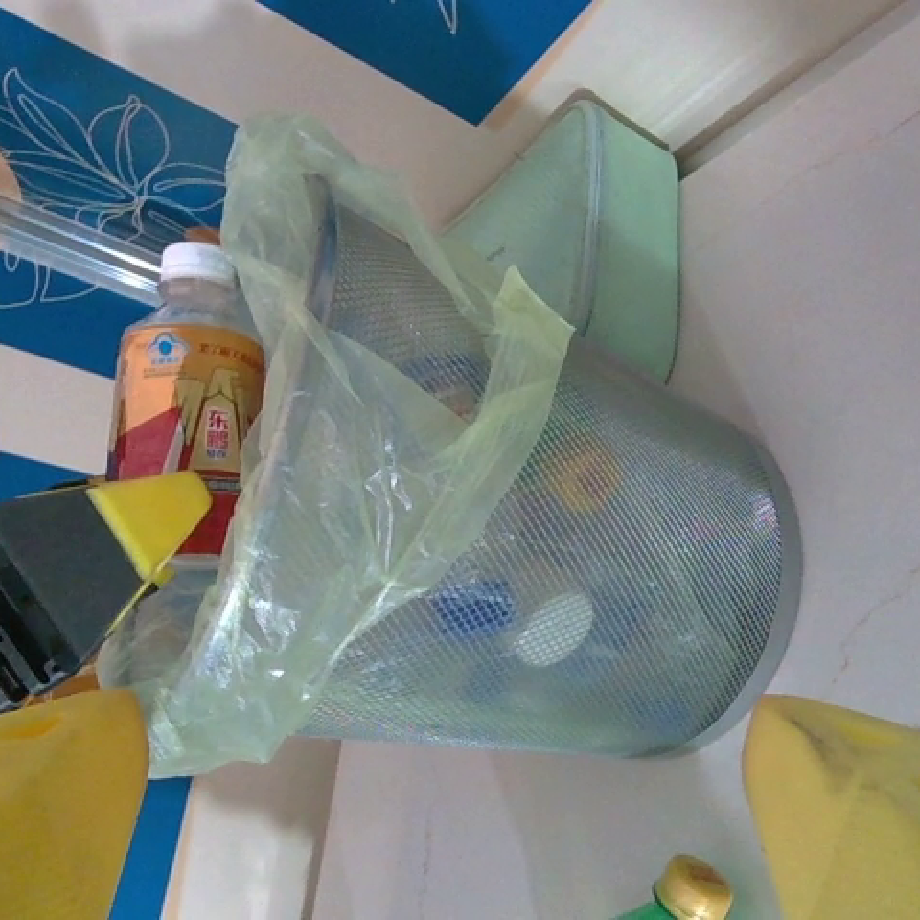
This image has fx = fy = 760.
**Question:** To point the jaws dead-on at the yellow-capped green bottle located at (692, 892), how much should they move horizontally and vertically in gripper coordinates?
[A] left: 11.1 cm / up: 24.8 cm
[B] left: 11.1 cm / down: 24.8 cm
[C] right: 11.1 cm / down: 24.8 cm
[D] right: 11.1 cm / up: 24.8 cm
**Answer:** [C] right: 11.1 cm / down: 24.8 cm

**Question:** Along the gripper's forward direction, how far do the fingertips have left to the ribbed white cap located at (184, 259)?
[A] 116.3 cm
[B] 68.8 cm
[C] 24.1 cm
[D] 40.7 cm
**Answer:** [C] 24.1 cm

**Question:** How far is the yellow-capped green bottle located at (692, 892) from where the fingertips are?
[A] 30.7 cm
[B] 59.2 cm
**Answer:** [A] 30.7 cm

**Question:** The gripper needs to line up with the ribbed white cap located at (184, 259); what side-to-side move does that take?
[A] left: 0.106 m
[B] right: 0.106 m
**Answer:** [A] left: 0.106 m

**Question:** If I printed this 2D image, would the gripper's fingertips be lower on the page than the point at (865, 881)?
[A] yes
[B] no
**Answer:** [B] no

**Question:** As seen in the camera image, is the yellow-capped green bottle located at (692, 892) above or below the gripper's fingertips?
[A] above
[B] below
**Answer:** [B] below

